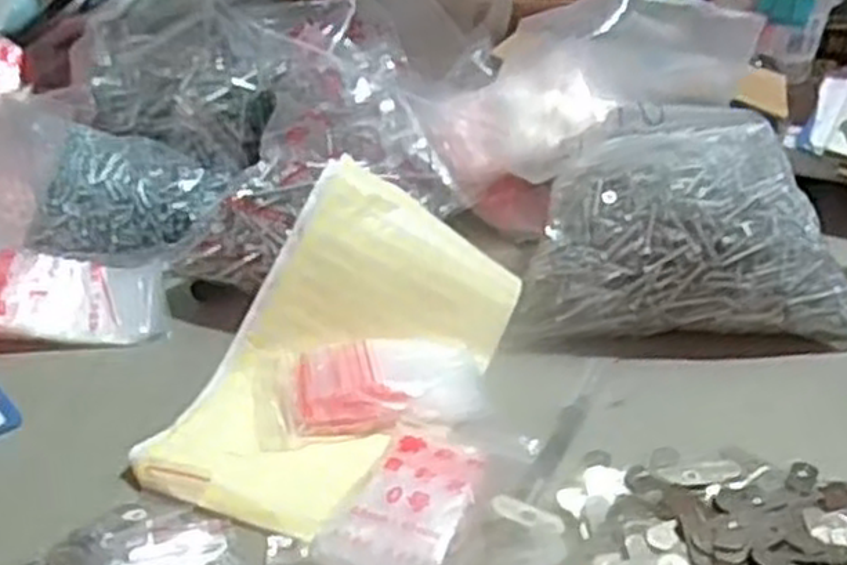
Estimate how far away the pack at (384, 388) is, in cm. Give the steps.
Opposite edges: (286, 393), (482, 382)
True span ≈ 10.0 cm
Span in pixels = √((482 − 286)² + (393 − 382)²) = 196 px
Focal length ≈ 1010 px
Depth = focal length × true span ÷ span in pixels = 1010 × 10.0 ÷ 196 = 51.5 cm
